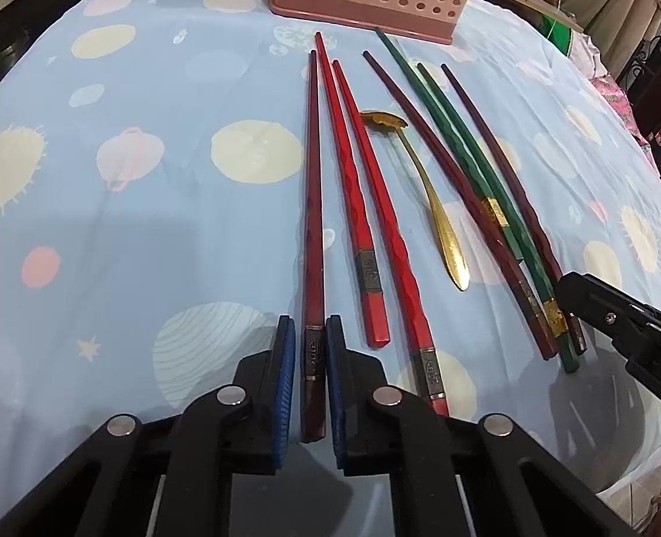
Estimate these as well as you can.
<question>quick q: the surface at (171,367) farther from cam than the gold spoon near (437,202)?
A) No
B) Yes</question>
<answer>A</answer>
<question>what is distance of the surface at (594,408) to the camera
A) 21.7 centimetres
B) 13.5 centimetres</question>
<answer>B</answer>
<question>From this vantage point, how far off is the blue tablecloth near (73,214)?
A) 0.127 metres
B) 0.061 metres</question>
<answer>A</answer>
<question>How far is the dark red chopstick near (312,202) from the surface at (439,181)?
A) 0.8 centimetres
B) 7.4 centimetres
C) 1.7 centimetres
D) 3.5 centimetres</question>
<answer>B</answer>
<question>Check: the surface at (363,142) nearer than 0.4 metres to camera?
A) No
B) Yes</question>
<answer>B</answer>
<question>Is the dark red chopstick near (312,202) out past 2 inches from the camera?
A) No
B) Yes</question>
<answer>B</answer>
